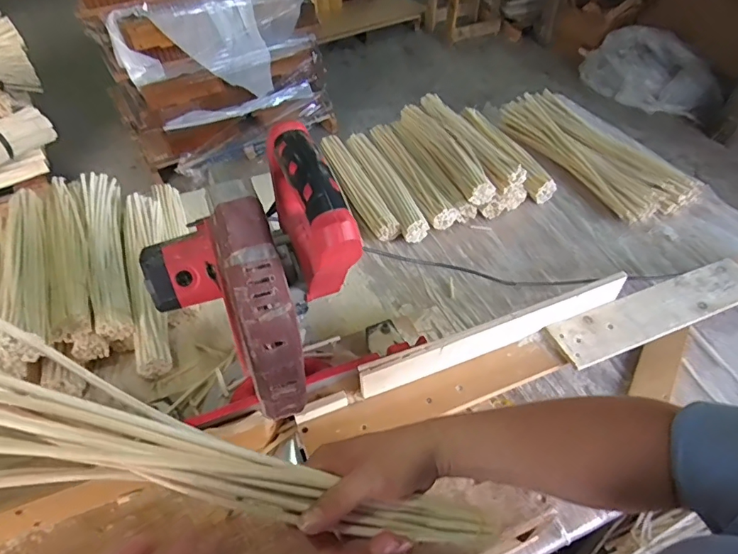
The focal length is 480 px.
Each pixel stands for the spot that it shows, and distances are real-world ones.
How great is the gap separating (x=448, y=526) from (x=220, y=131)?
2.360 m

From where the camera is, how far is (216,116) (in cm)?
233.9

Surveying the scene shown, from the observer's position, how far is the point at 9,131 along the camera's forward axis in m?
2.121

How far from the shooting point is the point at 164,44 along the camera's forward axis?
1951 millimetres

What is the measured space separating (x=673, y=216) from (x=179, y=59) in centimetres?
191.9

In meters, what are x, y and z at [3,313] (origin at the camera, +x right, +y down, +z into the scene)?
(-0.561, 0.056, 0.740)

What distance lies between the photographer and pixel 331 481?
1.210 feet

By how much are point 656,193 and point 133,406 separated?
3.578 ft

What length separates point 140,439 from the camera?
0.329 meters

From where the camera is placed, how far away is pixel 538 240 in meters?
1.041

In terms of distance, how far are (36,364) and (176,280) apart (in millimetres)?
300

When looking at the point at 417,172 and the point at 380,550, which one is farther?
the point at 417,172

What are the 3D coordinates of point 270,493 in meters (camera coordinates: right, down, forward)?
(-0.072, 0.156, 0.348)

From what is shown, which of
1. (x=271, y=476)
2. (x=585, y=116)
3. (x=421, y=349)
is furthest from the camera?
(x=585, y=116)

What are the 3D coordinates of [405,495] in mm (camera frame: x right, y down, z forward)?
(28, 169, 374)

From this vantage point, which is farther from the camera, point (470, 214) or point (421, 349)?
point (470, 214)

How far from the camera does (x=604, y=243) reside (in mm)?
1025

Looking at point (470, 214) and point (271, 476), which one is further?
point (470, 214)

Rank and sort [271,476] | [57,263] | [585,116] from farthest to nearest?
[585,116], [57,263], [271,476]

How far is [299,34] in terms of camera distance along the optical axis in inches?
86.83

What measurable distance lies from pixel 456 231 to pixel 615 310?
0.418 meters

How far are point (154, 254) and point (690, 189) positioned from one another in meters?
1.073

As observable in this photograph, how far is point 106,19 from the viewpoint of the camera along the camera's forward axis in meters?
1.850
